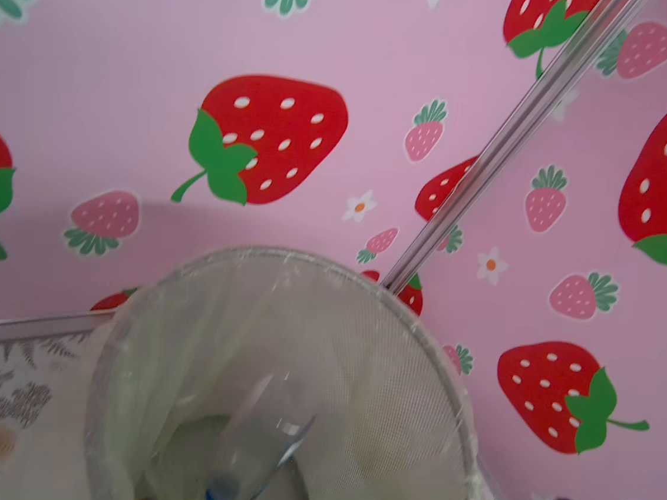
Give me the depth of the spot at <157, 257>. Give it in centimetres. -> 53.1 cm
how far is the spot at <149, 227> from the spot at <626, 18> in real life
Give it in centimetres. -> 66.3 cm
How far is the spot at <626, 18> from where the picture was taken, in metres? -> 0.535 m
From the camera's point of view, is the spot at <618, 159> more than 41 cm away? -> yes
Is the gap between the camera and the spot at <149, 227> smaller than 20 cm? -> no
